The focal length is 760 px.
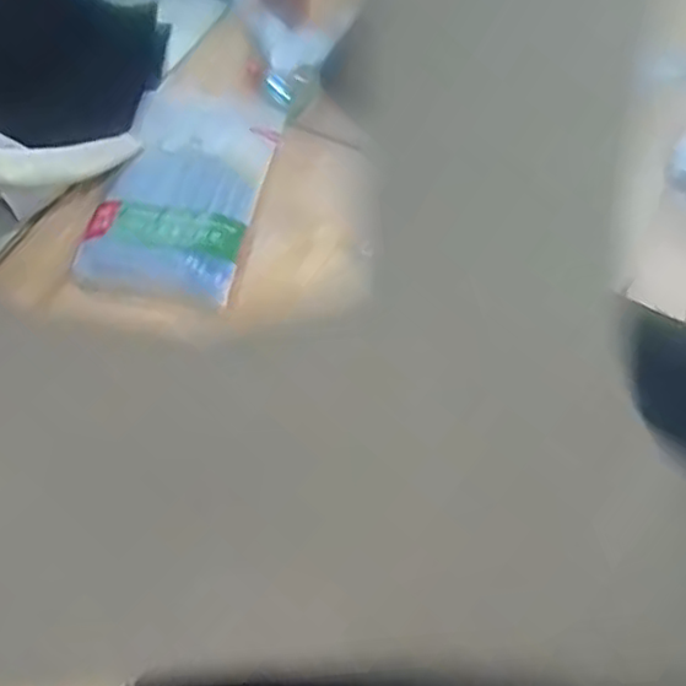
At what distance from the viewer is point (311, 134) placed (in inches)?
22.68

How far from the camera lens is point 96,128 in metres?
0.57

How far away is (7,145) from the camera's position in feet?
1.66

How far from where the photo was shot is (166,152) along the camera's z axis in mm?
566

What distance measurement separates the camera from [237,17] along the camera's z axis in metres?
0.64

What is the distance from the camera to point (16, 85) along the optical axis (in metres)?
0.49

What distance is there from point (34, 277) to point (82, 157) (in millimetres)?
98

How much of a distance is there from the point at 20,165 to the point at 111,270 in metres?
0.10

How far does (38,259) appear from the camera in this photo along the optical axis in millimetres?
537

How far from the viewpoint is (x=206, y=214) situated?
537mm

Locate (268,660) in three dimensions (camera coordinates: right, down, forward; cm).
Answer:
(-3.3, 13.9, 33.7)

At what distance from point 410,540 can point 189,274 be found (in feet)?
0.86

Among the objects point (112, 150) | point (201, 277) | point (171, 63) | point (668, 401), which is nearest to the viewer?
point (668, 401)

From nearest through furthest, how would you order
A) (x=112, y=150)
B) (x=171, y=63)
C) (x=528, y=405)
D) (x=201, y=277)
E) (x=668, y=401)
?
(x=528, y=405), (x=668, y=401), (x=201, y=277), (x=112, y=150), (x=171, y=63)

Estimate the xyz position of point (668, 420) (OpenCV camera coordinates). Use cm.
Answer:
(18.3, 4.3, 42.7)

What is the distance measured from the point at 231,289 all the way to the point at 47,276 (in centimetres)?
12.6

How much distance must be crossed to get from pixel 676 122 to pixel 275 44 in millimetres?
317

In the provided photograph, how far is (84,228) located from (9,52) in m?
0.13

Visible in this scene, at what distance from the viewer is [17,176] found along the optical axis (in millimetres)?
516

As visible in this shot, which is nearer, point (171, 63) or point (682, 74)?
point (682, 74)

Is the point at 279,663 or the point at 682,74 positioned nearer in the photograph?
the point at 279,663

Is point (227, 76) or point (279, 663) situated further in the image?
point (227, 76)

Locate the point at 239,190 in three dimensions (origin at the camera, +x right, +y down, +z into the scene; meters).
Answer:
(-0.075, -0.110, 0.554)
